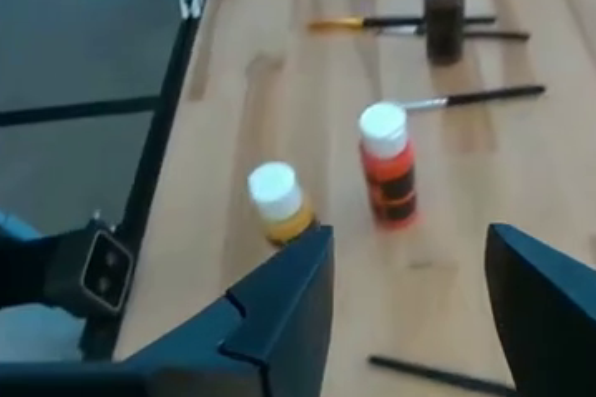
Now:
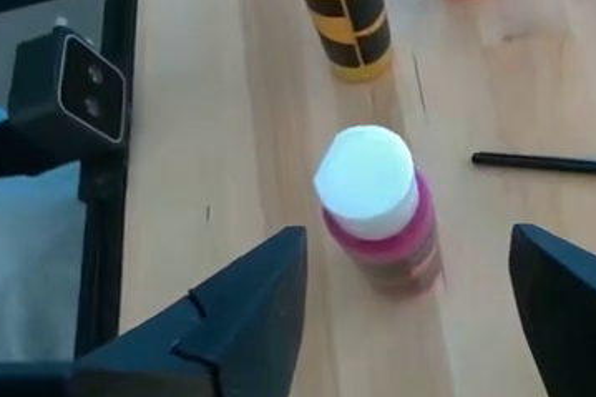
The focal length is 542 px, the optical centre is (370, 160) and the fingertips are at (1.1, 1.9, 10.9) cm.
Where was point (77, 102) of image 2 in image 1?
[94, 280]
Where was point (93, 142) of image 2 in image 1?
[99, 309]
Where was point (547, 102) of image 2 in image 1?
[431, 321]
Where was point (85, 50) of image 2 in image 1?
[108, 242]
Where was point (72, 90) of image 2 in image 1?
[92, 272]
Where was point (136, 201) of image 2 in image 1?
[121, 355]
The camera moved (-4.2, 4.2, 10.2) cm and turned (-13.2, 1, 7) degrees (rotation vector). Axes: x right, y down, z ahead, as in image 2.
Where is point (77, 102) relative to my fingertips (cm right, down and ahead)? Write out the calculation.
Match in image 1: (94, 280)
Lens distortion: small
With the camera's turn undone = (94, 280) rotated by (13.2, -1, -7) degrees = (99, 186)
Disparity in y = 186 - 102 = 84 px
Pixels from centre = 186 - 160 = 26 px
Depth = (focal length * move down - pixels from centre * move ahead) / disparity = (542 * 4.2 - 26 * 10.2) / 84 = (2276.4 - 265.2) / 84 = 2011.2 / 84 = 23.9 cm
Right of the camera = (x - centre x) * depth / focal length = (77 - 370) * 23.9 / 542 = -12.9 cm
Down from the camera = (y - centre y) * depth / focal length = (102 - 160) * 23.9 / 542 = -2.6 cm
From the fingertips = (right, down, depth) - fingertips = (-12.9, -2.6, 23.9) - (1.1, 1.9, 10.9) = (-14.0, -4.5, 13.0) cm
Between the fingers? no
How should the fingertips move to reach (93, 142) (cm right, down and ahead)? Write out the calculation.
Match in image 1: (99, 309)
Lens distortion: small
With the camera's turn undone = (99, 309) rotated by (13.2, -1, -7) degrees = (111, 213)
Disparity in y = 213 - 142 = 71 px
Pixels from centre = 213 - 160 = 53 px
Depth = (focal length * move down - pixels from centre * move ahead) / disparity = (542 * 4.2 - 53 * 10.2) / 71 = (2276.4 - 540.6) / 71 = 1735.8 / 71 = 24.4 cm
Right of the camera = (x - centre x) * depth / focal length = (93 - 370) * 24.4 / 542 = -12.5 cm
Down from the camera = (y - centre y) * depth / focal length = (142 - 160) * 24.4 / 542 = -0.8 cm
From the fingertips = (right, down, depth) - fingertips = (-12.5, -0.8, 24.4) - (1.1, 1.9, 10.9) = (-13.6, -2.7, 13.5) cm
Between the fingers? no
